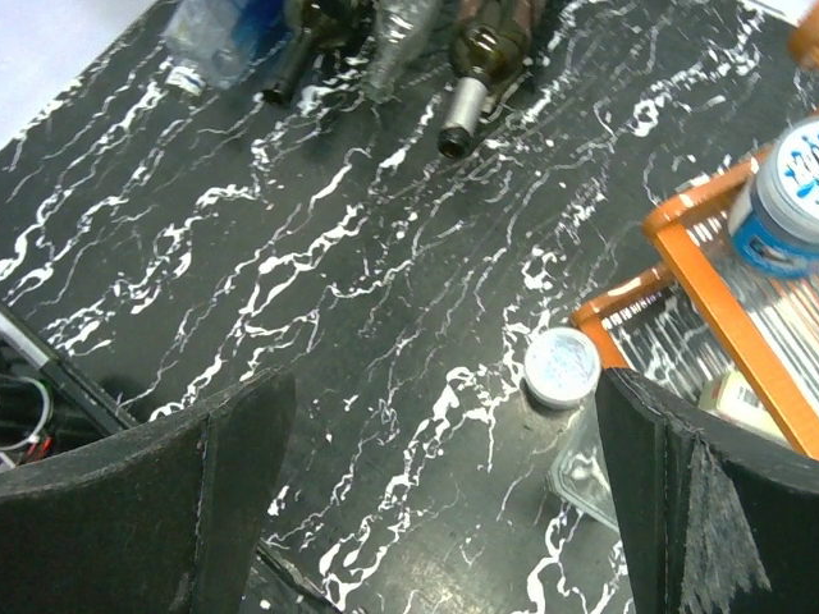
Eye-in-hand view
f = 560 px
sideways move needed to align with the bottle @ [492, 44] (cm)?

2.8cm to the right

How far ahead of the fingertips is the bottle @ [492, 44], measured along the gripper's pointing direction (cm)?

43.1cm

